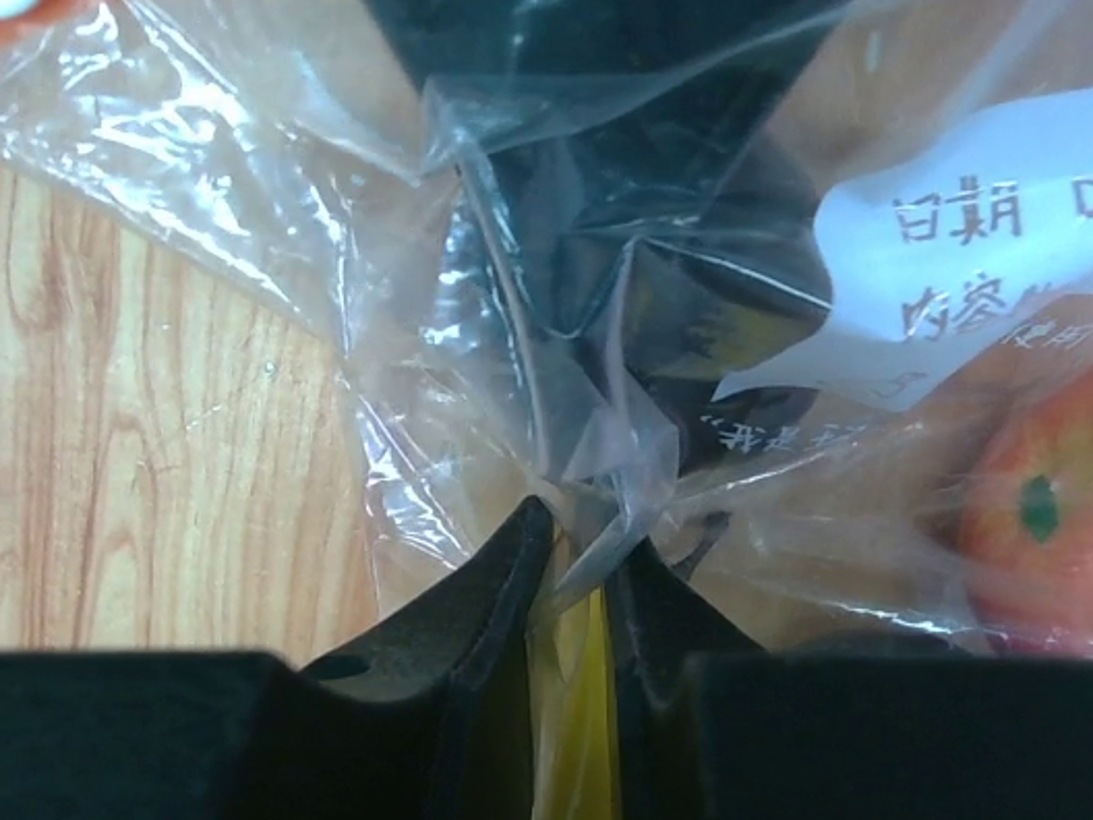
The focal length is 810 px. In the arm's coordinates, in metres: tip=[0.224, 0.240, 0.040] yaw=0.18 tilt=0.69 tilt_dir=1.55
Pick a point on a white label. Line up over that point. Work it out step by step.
White label: at (1087, 191)
Where the gripper would land: (559, 479)
Error right in the image ~ 0.047 m
Error up in the image ~ 0.055 m
Image right, in the arm's axes = (cos(yaw), sin(yaw)) = (cos(0.18), sin(0.18)) = (0.984, 0.179)
Image up, in the arm's axes = (-sin(yaw), cos(yaw)) = (-0.179, 0.984)
Move = error right * image right + error up * image up = 0.047 * (0.984, 0.179) + 0.055 * (-0.179, 0.984) = (0.036, 0.063) m
New position = tip + move = (0.224, 0.240) + (0.036, 0.063) = (0.260, 0.303) m
Length of the move = sqrt(0.036**2 + 0.063**2) = 0.073 m
Lined up before moving (within 0.02 m)? 0.073 >= 0.02, so no
